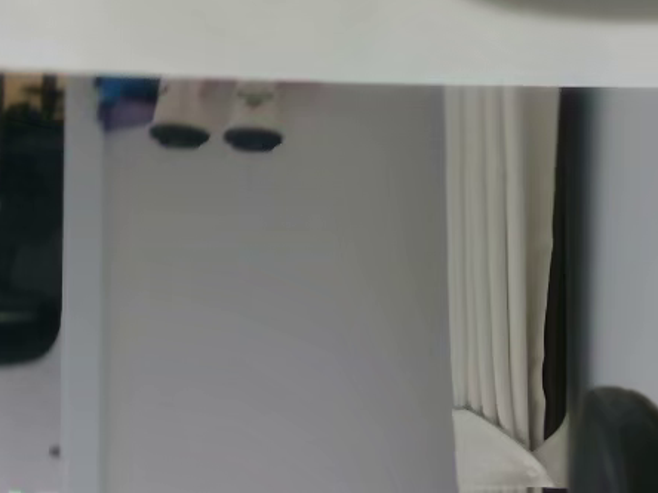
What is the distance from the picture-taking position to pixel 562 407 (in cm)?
109.7

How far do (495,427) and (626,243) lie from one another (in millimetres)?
308

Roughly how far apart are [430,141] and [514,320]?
16.40 inches

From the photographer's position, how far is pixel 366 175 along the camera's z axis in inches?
55.13

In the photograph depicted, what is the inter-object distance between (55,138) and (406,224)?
1.798 metres

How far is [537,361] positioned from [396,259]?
37.4 centimetres

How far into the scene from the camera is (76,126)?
139.9 cm

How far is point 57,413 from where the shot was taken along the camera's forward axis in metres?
4.198

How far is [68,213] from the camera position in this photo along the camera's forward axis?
139.5 cm

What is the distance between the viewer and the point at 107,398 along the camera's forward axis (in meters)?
1.383

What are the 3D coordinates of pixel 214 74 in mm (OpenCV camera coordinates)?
(-75, -113, 596)

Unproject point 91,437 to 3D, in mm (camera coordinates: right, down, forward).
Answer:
(-358, 289, 1379)

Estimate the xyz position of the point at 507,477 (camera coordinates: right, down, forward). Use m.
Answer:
(0.222, 0.288, 1.130)

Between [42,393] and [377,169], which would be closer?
[377,169]

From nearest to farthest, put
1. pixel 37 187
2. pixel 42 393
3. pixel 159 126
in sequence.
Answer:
pixel 159 126
pixel 37 187
pixel 42 393

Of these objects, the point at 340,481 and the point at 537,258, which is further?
the point at 340,481

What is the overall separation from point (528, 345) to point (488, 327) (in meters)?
0.062

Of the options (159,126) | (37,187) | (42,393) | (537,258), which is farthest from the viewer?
(42,393)

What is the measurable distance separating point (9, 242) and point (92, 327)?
162.7 centimetres

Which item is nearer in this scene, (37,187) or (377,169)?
(377,169)

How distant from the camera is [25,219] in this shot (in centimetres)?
287.7

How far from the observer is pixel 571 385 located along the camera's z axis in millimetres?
1107

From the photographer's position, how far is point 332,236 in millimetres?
1399
